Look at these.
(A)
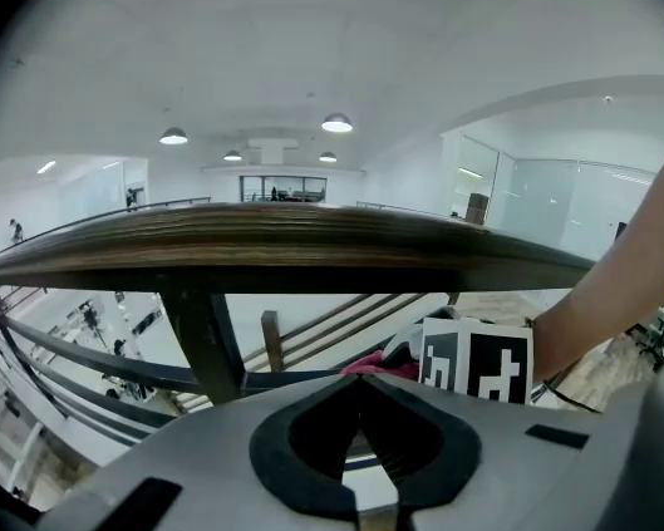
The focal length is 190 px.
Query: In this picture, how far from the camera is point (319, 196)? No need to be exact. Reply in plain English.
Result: The camera is 7.8 metres from point (319, 196).
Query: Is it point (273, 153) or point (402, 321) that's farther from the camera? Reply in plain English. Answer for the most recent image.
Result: Probably point (273, 153).
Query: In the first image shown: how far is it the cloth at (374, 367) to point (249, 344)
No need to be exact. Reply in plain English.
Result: They're about 2.3 metres apart.
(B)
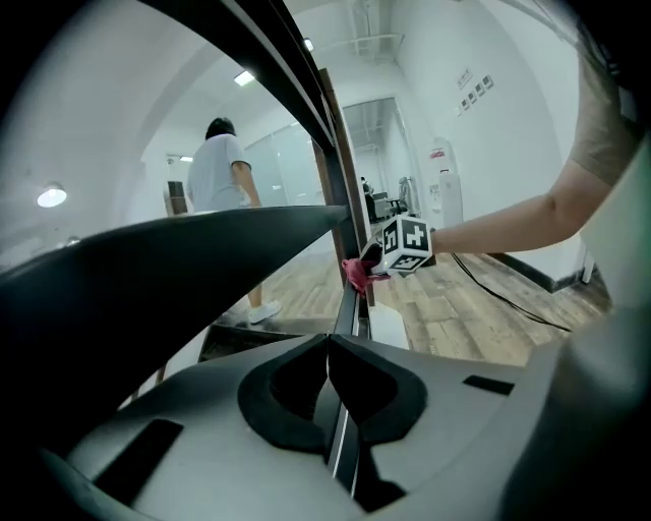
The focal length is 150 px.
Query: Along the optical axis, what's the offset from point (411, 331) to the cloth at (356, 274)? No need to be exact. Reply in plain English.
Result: Estimated -0.3 metres.
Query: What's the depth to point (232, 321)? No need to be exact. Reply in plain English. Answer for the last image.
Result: Point (232, 321) sits about 1.1 metres away.
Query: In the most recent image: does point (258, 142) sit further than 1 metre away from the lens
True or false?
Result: true
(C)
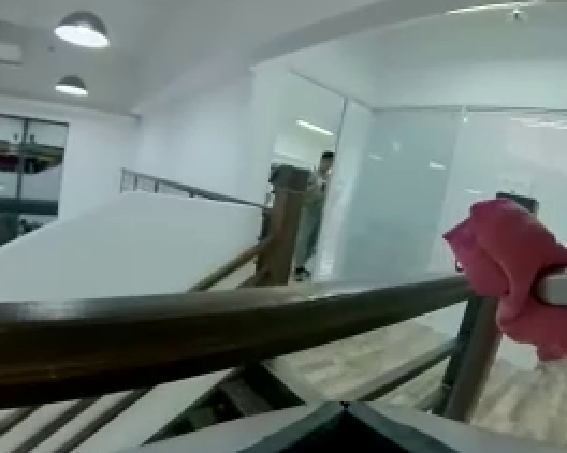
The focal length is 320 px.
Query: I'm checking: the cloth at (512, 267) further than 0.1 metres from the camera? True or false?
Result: true
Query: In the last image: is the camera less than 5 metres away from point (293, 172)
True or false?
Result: true
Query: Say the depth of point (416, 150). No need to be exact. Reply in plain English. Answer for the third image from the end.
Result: Close to 3.2 metres.
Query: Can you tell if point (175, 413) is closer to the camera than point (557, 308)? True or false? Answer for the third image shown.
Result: false
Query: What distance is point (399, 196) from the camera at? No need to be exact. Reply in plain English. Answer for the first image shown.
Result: Looks like 4.0 metres.
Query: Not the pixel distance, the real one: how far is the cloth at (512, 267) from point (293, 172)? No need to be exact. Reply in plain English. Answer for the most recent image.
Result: Around 2.0 metres, point to point.
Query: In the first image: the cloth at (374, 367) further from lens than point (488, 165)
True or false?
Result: false
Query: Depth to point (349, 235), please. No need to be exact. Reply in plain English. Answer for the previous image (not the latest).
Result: About 0.4 metres from the camera.
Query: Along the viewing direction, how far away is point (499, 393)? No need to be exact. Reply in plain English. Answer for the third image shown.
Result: The depth is 1.9 metres.
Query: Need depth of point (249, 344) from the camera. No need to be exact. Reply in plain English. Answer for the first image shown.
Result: It's 2.1 metres away.
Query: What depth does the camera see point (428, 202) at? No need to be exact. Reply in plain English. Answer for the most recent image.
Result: About 3.4 metres from the camera.
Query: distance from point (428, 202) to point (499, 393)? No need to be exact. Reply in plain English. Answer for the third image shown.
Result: About 2.1 metres, straight-line.
